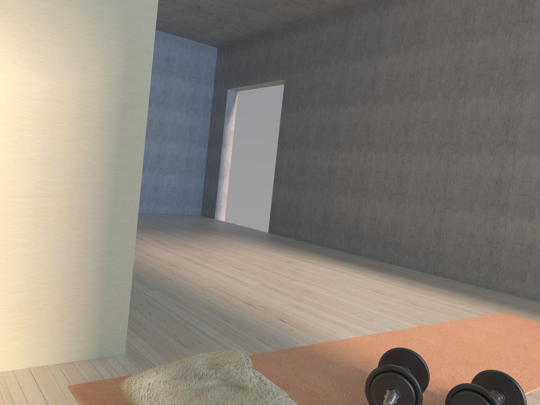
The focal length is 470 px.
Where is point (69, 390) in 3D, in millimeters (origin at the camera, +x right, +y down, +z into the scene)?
(-617, 580, 1458)

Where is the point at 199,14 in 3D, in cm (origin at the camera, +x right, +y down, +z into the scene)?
(-93, -247, 622)

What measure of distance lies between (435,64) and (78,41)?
3723 mm

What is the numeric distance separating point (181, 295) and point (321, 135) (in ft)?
11.3

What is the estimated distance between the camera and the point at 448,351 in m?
2.21

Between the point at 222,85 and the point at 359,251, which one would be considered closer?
the point at 359,251

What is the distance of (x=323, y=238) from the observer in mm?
5547

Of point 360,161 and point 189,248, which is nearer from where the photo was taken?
point 189,248

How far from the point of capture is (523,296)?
147 inches

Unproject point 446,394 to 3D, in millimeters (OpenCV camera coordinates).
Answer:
(647, 701, 1734)

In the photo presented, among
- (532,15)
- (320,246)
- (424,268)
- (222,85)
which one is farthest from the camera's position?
(222,85)

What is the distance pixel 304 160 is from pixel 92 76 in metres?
4.41

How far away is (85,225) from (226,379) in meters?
0.78

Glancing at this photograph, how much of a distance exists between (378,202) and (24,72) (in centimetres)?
395

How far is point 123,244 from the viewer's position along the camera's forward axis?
1736 millimetres

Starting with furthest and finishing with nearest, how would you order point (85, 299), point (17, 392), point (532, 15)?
point (532, 15) → point (85, 299) → point (17, 392)

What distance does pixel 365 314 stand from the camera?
8.92 ft

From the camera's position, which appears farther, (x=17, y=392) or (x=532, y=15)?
(x=532, y=15)

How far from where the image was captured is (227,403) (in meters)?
1.15

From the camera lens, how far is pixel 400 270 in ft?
14.6

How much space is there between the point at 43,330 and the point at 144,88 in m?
0.91

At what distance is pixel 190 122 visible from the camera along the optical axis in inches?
300

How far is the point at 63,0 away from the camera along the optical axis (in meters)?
1.53
